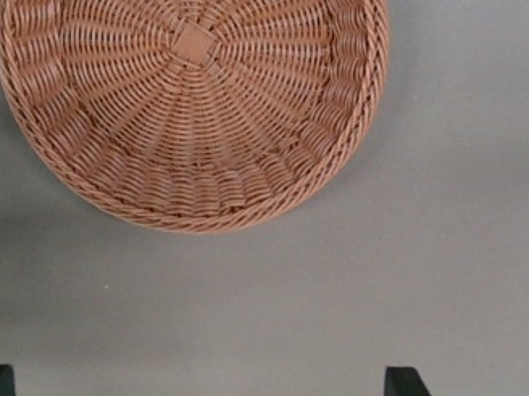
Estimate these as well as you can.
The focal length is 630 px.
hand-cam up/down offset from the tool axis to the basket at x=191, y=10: 5.0 in up
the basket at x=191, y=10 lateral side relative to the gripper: left
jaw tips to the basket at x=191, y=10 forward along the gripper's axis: 13.9 in
